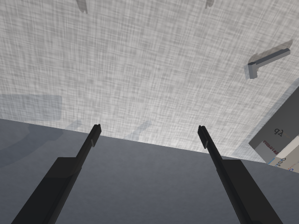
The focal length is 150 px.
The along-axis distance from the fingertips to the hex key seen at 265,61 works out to 7.2 centimeters.
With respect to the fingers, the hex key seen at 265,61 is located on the right.
